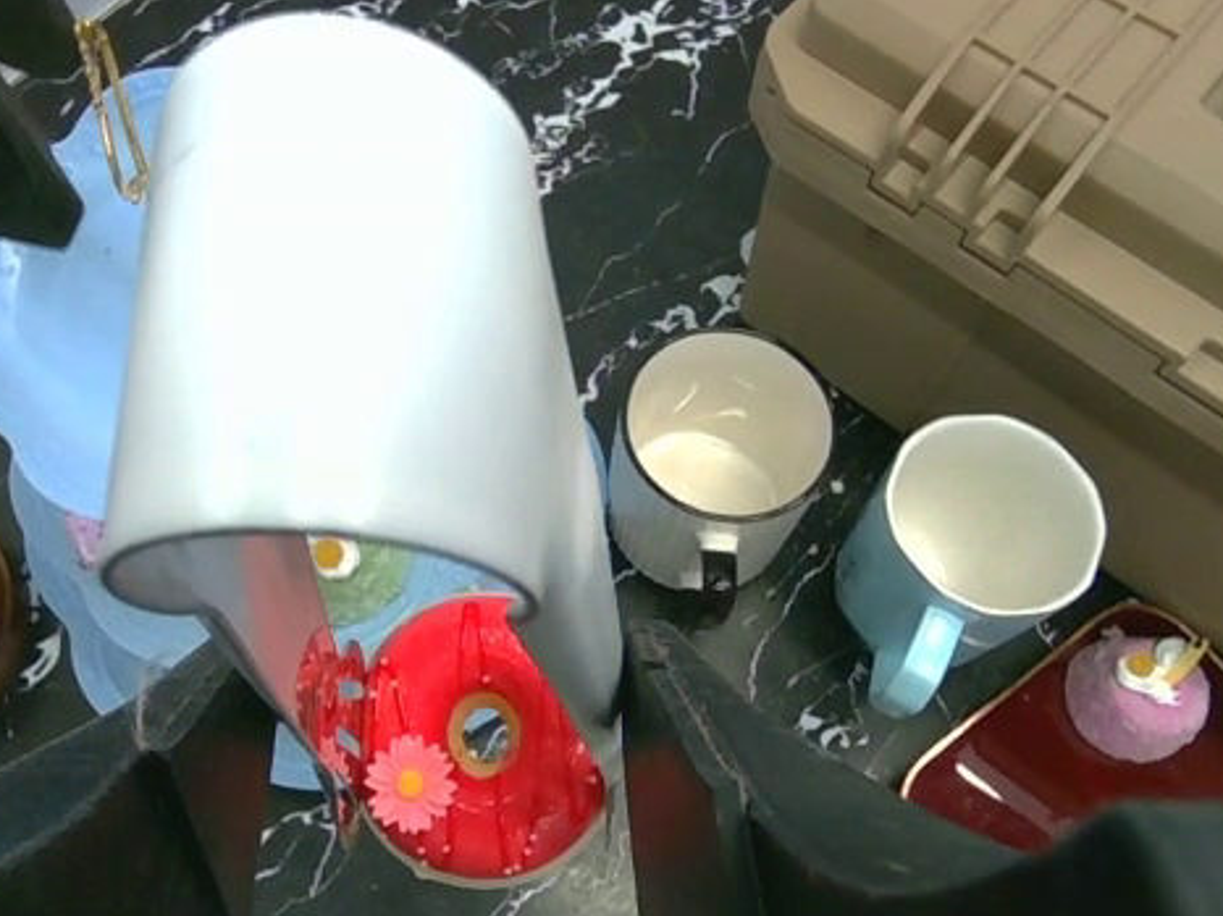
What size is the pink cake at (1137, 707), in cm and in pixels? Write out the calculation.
Physical size ≈ 5.4 cm
Edge pixels: (1137, 639), (1137, 762)
Size in the image = 762 - 639 = 123 px
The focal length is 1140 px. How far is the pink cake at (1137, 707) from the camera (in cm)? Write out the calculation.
Distance from the camera = focal length * physical size / size in the image = 1140 * 5.4 / 123 = 50.0 cm
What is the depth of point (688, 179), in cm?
62.7
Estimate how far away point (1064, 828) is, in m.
0.485
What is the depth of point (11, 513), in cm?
54.6
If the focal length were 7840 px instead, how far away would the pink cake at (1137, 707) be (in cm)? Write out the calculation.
Distance from the camera = focal length * physical size / size in the image = 7840 * 5.4 / 123 = 344.2 cm
